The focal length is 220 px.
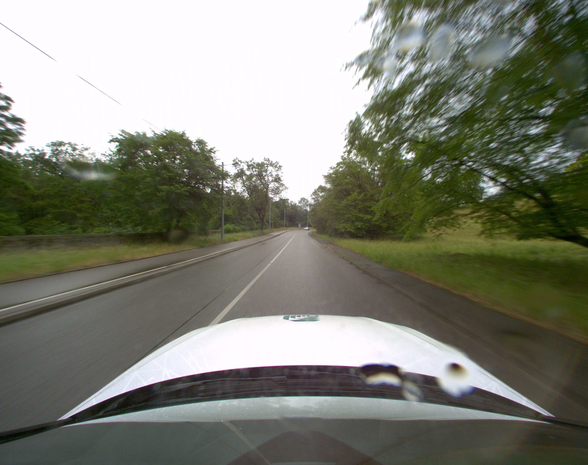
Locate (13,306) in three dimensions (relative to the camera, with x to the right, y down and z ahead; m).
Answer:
(-5.50, 1.44, 4.25)

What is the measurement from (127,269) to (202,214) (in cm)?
1476

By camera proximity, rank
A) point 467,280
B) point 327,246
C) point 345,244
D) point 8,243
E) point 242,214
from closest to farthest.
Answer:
point 467,280 < point 8,243 < point 345,244 < point 327,246 < point 242,214

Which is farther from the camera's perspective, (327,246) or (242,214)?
(242,214)

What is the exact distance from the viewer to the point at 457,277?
231 inches

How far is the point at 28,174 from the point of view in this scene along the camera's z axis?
18123 millimetres

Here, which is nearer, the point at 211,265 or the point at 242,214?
the point at 211,265

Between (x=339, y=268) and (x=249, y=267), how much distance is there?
3.85m

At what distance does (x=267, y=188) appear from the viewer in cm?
4381

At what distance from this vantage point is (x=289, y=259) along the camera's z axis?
1217 centimetres

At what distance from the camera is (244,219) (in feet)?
194

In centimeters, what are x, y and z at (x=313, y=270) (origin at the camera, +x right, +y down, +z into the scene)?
(59, 154, 868)

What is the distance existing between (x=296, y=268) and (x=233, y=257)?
5.14 metres

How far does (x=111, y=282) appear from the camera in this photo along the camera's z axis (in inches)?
249

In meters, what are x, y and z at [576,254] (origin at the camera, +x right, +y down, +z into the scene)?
(13.66, 1.12, 10.81)

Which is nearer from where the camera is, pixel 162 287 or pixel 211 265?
pixel 162 287

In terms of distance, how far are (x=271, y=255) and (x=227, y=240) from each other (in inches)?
479

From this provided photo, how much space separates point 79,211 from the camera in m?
31.5

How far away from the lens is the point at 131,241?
17.1 m

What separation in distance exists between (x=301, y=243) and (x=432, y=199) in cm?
1688

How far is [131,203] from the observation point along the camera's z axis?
16.5m

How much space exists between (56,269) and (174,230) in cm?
1865

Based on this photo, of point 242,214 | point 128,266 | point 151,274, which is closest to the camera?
point 151,274
